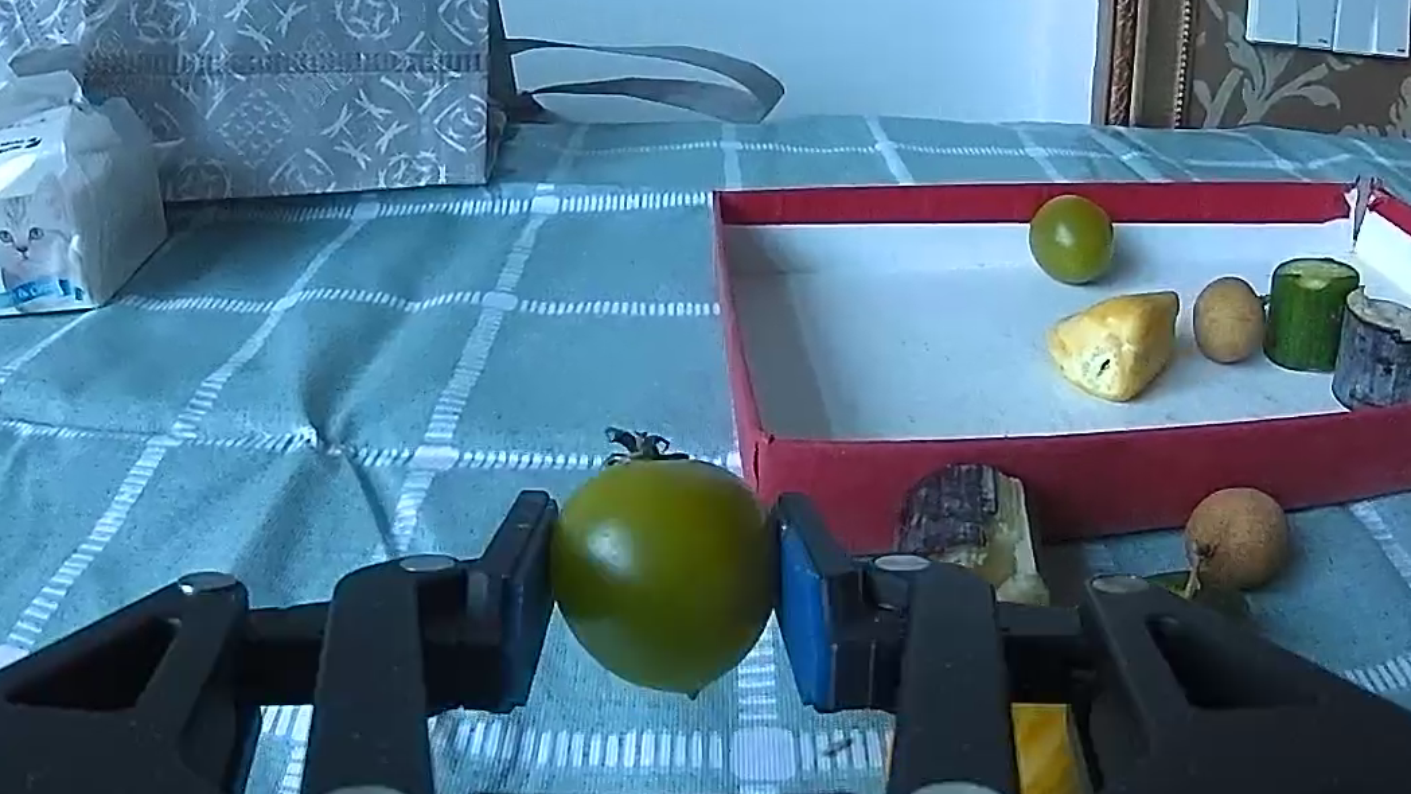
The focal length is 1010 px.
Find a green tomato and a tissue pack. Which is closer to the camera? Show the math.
Green tomato: pixel (662, 559), depth ≈ 12.8 cm
Tissue pack: pixel (42, 213), depth ≈ 35.0 cm
Depths: 12.8 < 35.0
Closer: green tomato
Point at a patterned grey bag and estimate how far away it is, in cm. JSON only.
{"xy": [281, 73], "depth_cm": 47.6}
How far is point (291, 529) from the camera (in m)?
0.244
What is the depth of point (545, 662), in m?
0.206
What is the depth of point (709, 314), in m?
0.367
